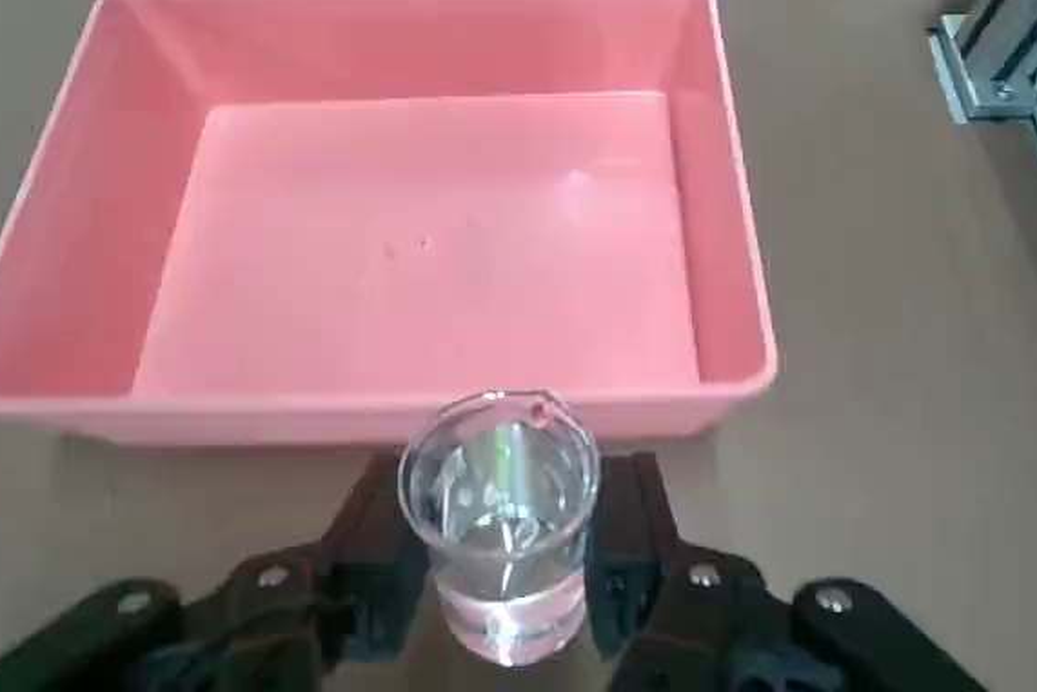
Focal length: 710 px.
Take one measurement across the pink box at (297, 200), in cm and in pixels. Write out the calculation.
Actual size ≈ 31.8 cm
Edge pixels: (12, 207), (749, 191)
Size in pixels = √((749 − 12)² + (207 − 191)²) = 737 px
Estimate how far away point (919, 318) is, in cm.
38.0
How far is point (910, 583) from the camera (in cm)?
32.0
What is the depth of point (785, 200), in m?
0.42
